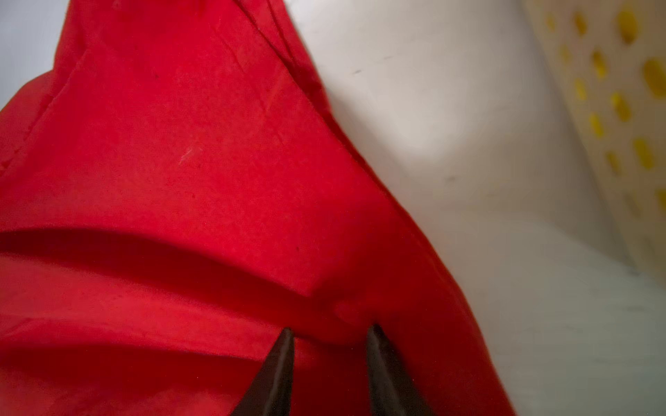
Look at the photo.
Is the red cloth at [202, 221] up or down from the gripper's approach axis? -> Up.
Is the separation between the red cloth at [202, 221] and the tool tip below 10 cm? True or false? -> True.
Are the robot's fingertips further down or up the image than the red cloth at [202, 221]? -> Down.
